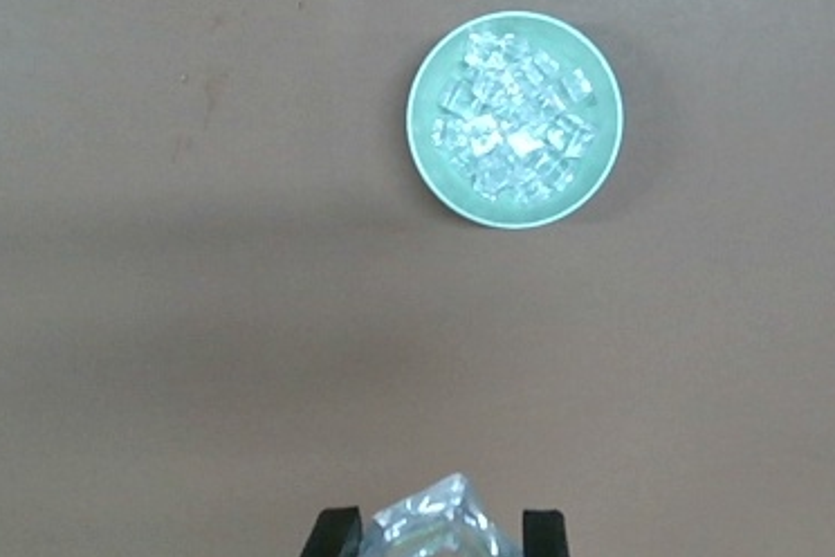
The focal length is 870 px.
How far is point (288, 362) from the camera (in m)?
0.625
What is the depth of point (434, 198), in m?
0.604
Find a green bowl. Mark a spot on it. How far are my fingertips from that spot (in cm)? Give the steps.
Where the fingertips would meet: pixel (439, 555), depth: about 16.4 cm
Green bowl: pixel (548, 34), depth: about 54.9 cm
Ahead = object depth - fingertip depth = 54.9 - 16.4 = 38.5 cm
Right of the fingertips: about 4.4 cm
Down from the fingertips: about -18.9 cm
Straight-line distance = sqrt(ahead^2 + right^2 + down^2) = sqrt(38.5^2 + 4.4^2 + (-18.9)^2) = 43.1 cm
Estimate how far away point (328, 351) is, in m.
0.623
